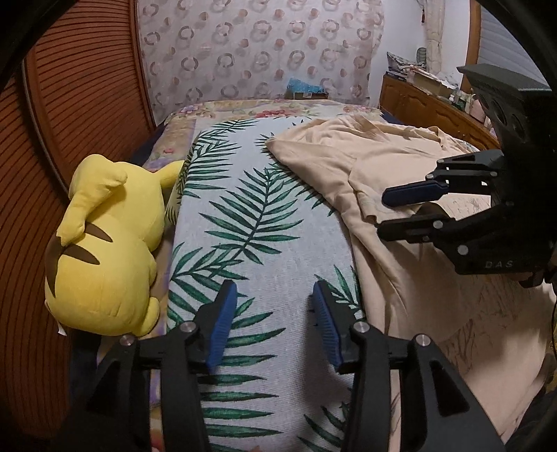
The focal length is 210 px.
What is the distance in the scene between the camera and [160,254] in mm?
434

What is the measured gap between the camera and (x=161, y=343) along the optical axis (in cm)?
6.8

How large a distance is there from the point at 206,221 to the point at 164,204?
369 millimetres

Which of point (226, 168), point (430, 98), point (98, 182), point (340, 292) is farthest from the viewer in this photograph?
point (430, 98)

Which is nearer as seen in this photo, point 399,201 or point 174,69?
point 399,201

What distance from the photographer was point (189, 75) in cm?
142.9

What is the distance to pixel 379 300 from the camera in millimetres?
119

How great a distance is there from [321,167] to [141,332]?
40.6 cm

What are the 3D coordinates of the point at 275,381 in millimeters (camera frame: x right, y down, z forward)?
(-1, 80, 93)

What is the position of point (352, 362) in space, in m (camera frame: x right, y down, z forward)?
(0.027, 0.047, 0.062)

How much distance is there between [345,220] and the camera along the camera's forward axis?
0.528 feet

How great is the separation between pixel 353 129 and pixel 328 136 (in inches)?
2.25

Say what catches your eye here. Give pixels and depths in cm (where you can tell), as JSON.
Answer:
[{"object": "wooden cabinet", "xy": [428, 104], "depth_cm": 121.2}, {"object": "leaf-print board", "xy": [251, 223], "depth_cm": 16.4}, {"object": "floral bedcover", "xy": [265, 111], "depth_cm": 108.8}, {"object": "beige T-shirt", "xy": [390, 163], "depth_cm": 22.5}, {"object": "yellow plush toy", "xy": [104, 243], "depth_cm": 28.1}, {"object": "brown louvered door", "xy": [70, 104]}]

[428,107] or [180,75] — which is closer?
[428,107]

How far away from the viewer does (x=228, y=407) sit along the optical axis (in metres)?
0.081

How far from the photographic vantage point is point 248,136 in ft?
0.858

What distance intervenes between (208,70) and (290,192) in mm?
1979

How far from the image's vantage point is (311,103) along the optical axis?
3.932ft
